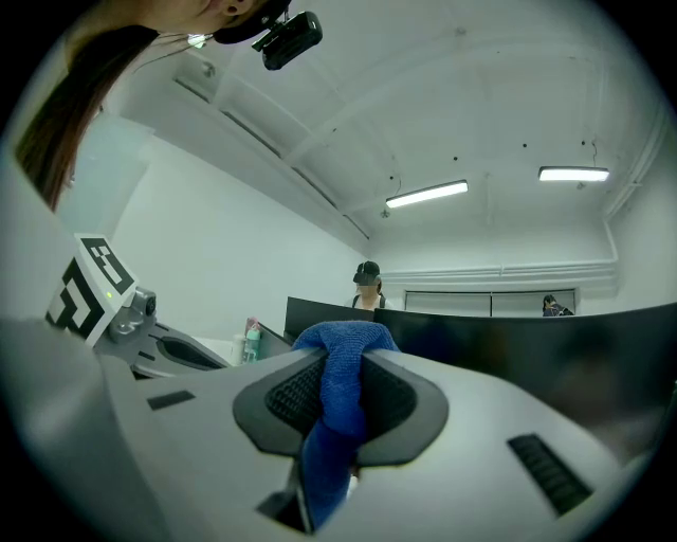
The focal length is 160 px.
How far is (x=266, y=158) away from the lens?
2.121 meters

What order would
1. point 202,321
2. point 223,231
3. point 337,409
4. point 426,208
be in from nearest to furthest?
point 337,409 < point 202,321 < point 223,231 < point 426,208

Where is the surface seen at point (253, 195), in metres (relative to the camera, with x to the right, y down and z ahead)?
(-1.185, -0.996, 1.854)

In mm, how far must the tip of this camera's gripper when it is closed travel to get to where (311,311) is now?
778

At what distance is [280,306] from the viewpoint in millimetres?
2014

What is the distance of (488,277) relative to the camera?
219.7 centimetres

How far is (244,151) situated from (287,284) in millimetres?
2104

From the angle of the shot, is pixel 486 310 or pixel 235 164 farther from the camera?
pixel 486 310

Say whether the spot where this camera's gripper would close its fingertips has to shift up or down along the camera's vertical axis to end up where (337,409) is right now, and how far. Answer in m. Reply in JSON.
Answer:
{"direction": "down", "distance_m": 0.034}

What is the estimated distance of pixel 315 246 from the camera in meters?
2.632

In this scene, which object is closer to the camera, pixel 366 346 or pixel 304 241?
pixel 366 346

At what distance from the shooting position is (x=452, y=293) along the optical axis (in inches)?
110.60

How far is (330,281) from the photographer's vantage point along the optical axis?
2.786m

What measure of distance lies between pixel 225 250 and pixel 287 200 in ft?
4.208

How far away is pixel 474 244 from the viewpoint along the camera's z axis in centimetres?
239.5

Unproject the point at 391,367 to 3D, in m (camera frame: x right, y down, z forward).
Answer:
(0.026, 0.051, 0.074)

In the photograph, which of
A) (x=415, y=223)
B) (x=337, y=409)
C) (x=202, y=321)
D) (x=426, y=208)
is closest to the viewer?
(x=337, y=409)

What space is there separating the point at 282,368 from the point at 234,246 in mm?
2013

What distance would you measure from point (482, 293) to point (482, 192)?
181.6cm

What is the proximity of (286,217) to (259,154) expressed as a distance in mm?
1183

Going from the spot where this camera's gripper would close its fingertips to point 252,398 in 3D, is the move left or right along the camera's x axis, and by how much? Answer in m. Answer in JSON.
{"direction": "left", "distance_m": 0.027}

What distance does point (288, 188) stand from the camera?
2.426 metres

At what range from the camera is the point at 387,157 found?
2053mm

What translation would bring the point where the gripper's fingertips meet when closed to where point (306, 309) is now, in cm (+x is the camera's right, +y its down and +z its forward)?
(-19.8, 17.0, 77.0)

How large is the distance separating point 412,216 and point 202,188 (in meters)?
3.486

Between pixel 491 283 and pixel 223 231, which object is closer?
pixel 223 231

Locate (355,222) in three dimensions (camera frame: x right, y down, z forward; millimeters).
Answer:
(318, -1118, 3679)
